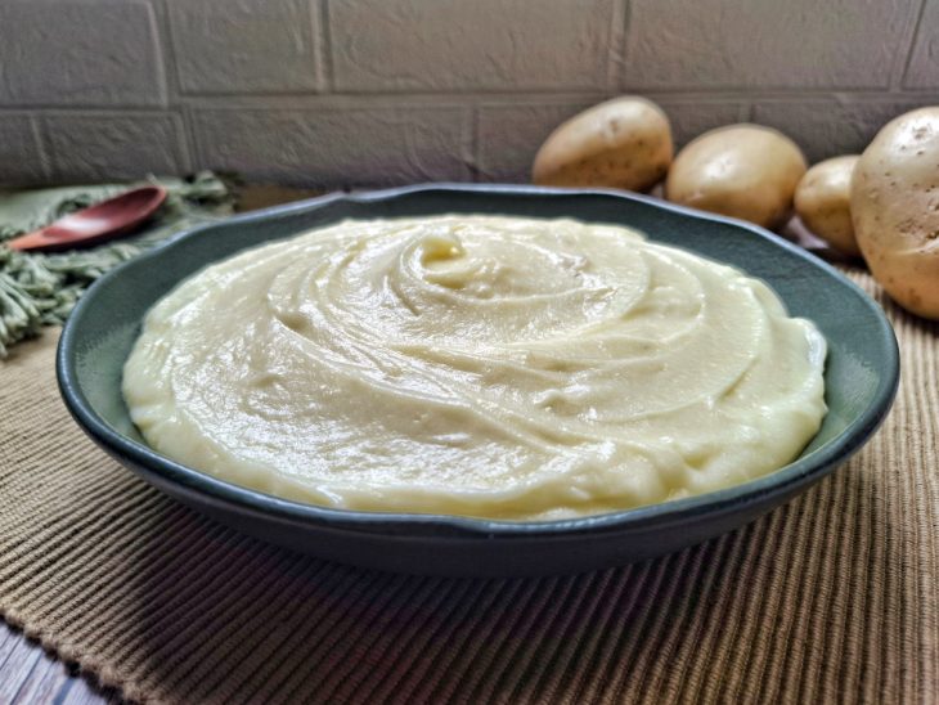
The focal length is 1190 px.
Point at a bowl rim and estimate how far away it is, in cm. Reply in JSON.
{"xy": [474, 524], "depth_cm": 26.4}
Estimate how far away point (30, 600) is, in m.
0.307
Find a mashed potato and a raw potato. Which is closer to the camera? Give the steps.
Mashed potato: pixel (474, 369), depth ~ 33.2 cm
Raw potato: pixel (609, 147), depth ~ 54.8 cm
Compare the depths: 33.2 < 54.8
Closer: mashed potato
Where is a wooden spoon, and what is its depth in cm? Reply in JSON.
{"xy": [95, 221], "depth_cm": 54.5}
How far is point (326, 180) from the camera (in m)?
0.651
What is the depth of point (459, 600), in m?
0.305
